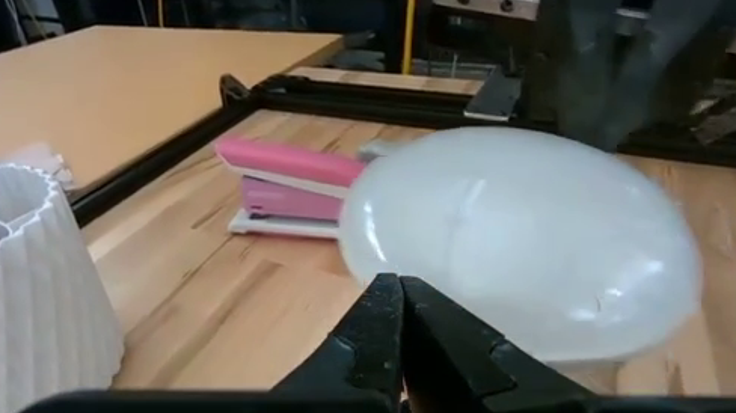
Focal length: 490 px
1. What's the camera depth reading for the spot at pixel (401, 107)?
62cm
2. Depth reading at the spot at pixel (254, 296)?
36cm
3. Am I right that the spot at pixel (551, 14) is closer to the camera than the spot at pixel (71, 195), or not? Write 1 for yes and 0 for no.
1
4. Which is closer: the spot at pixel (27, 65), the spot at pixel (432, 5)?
the spot at pixel (432, 5)
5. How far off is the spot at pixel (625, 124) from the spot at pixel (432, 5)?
10cm
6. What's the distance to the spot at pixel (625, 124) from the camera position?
20cm
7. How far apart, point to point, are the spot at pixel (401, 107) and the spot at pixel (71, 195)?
39cm
